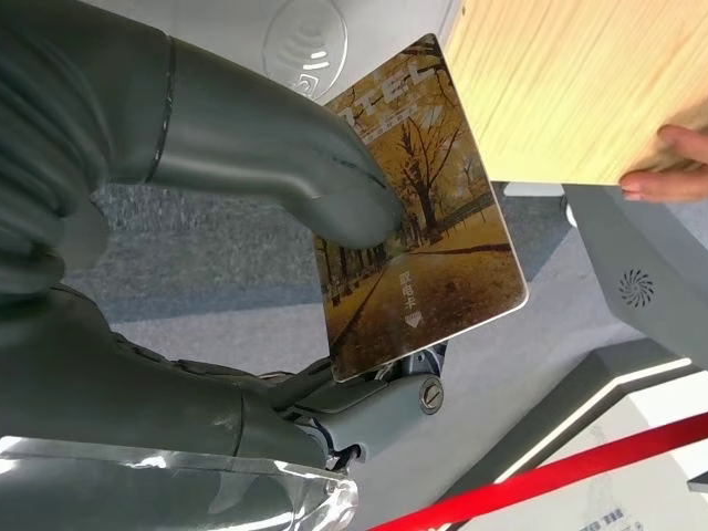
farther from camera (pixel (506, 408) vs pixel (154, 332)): pixel (506, 408)
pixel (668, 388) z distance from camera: 2.92 metres
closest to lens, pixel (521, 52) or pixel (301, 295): pixel (521, 52)
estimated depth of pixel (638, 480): 2.78 metres
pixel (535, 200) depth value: 1.59 metres
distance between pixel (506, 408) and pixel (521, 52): 3.41 metres
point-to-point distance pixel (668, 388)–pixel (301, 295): 2.68 metres
